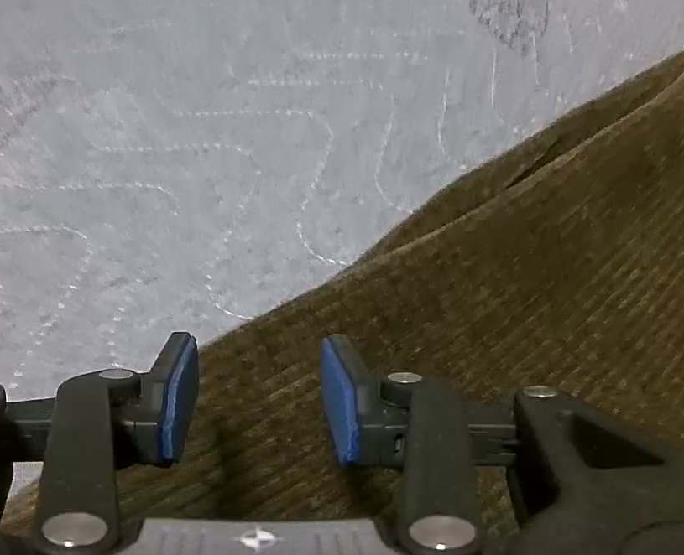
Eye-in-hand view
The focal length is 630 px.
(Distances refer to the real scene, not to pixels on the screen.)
Checking: how far is point column 181, row 56 from point column 217, row 303? Round it. Spell it out. Answer: twenty-three centimetres
Checking: how far is point column 30, row 110 from point column 458, row 151? Round it. Spell it out. Answer: twenty-nine centimetres
Checking: how far is point column 366, row 76 from point column 58, row 178? Round it. Spell it out. Answer: twenty-two centimetres
Between point column 217, row 303 and point column 58, row 178, what's closest to the camera? Answer: point column 217, row 303
Estimate the distance between the camera and point column 366, row 76. Round it. Spell it out. Answer: forty-two centimetres
